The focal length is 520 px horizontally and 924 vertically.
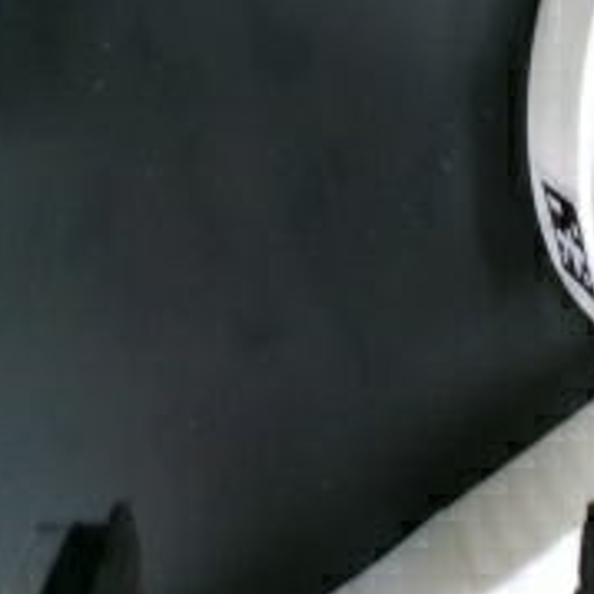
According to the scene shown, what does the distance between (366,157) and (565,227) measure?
60 millimetres

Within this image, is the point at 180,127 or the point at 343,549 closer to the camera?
the point at 180,127

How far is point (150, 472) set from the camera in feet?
0.590

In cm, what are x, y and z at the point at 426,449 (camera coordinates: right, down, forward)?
(4.6, 3.0, 18.3)

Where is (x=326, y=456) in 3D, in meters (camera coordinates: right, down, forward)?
(0.010, 0.031, 0.182)

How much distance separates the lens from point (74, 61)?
0.513 feet

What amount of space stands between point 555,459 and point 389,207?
0.071 meters

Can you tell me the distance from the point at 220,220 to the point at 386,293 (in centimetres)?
5.6

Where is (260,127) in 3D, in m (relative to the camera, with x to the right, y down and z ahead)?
(-0.011, -0.029, 0.162)

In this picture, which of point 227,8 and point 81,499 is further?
point 81,499

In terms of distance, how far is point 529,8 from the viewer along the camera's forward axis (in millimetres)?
158

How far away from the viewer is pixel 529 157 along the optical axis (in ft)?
0.534

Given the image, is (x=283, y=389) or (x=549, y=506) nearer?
(x=549, y=506)

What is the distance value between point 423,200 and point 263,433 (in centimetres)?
6.9

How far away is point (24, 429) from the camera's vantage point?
17.5 cm

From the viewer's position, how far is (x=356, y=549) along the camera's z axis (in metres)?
0.189

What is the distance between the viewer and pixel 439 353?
0.581 feet

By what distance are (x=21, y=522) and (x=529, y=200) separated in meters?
0.178

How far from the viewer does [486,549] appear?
0.555ft

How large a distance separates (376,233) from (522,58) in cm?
5.5

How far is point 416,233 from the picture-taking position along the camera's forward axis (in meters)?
0.170
